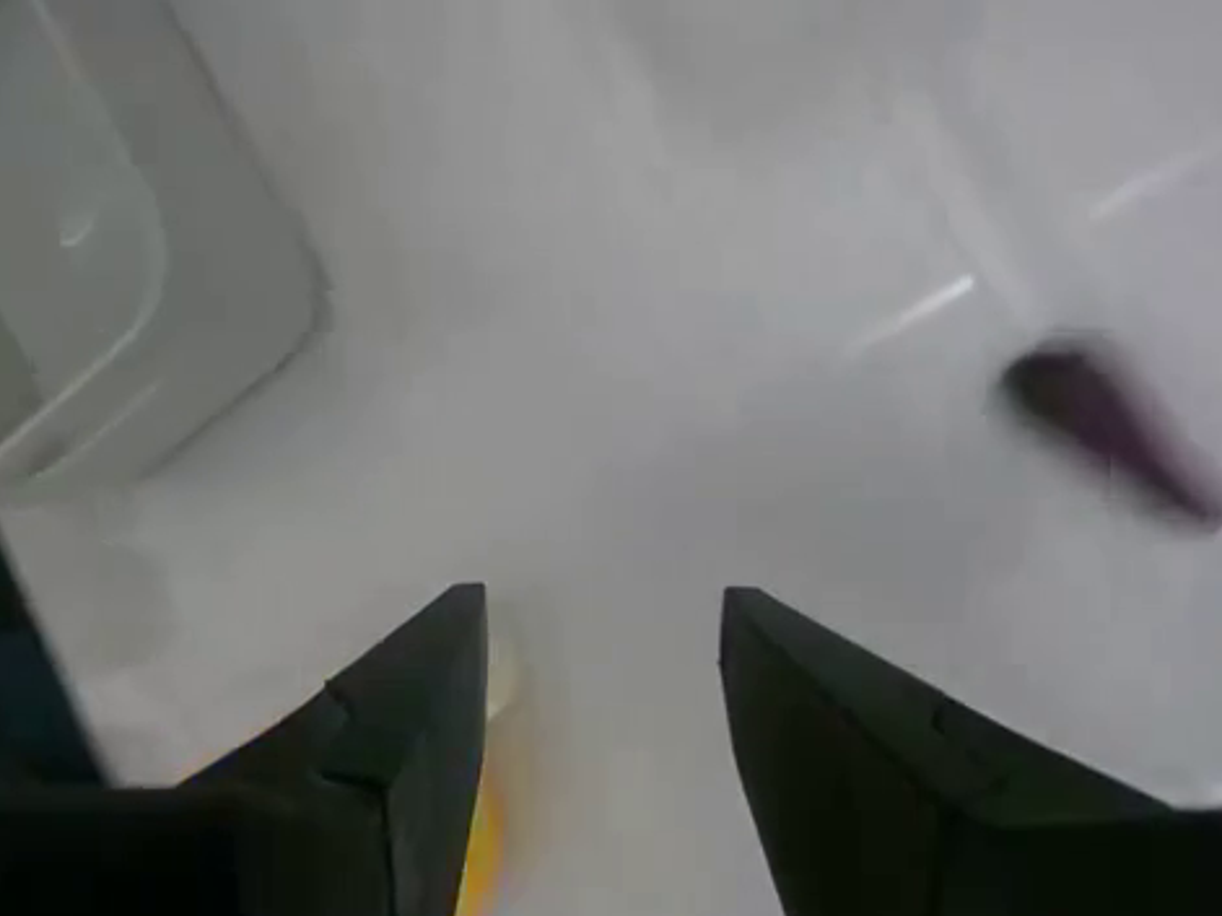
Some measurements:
How wide is the small eggplant at pixel x=1114, y=432 where the fingers would close on it?
Answer: 2.1 cm
Estimate the actual length of the small eggplant at pixel x=1114, y=432.
A. 1.8 cm
B. 3.3 cm
C. 6.0 cm
Answer: C
What distance separates the small eggplant at pixel x=1114, y=432 from the camera?
A. 20.4 cm
B. 29.9 cm
C. 13.9 cm
Answer: A
